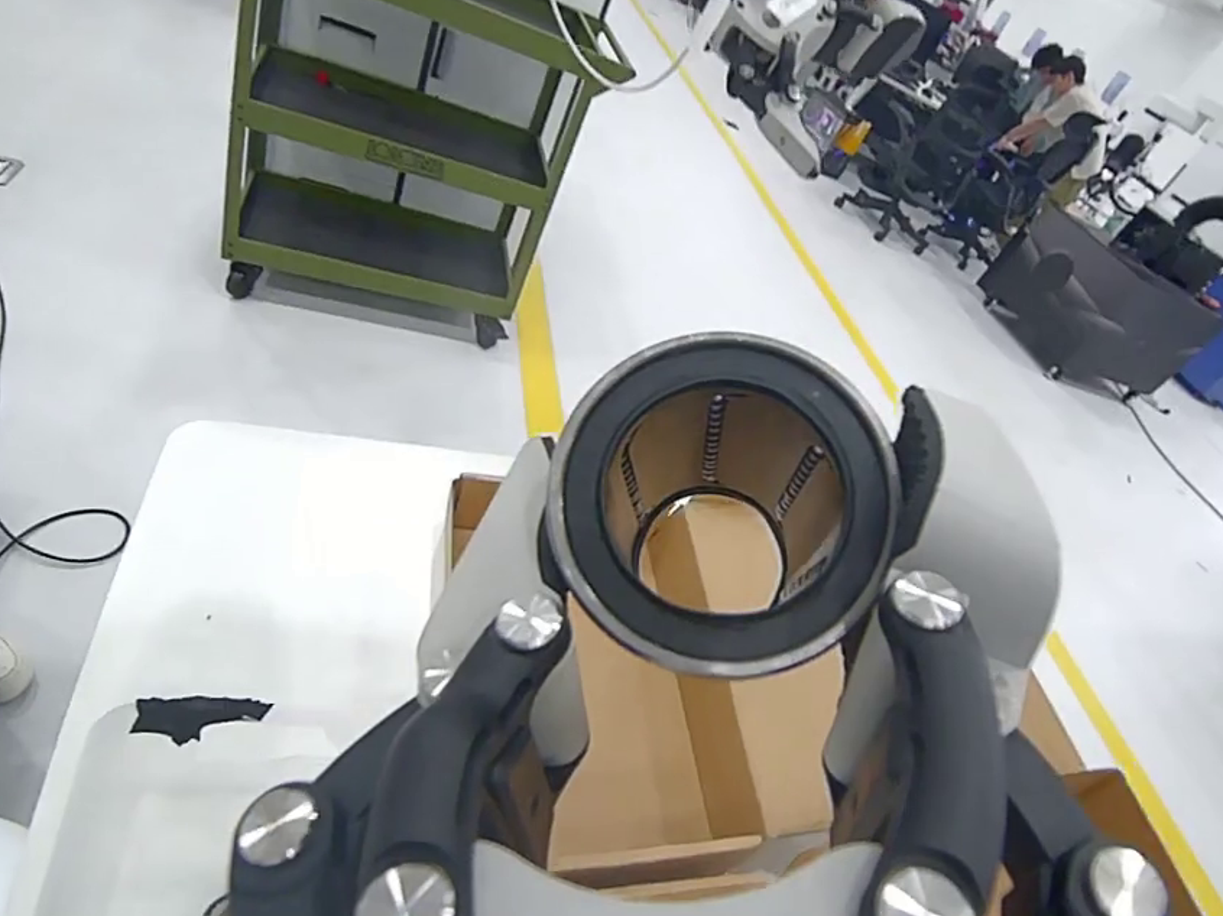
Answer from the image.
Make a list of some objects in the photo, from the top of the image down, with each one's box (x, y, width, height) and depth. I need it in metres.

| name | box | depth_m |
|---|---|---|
| black office chair | [836, 95, 156, 159] | 3.484 |
| black sofa | [980, 208, 243, 185] | 2.878 |

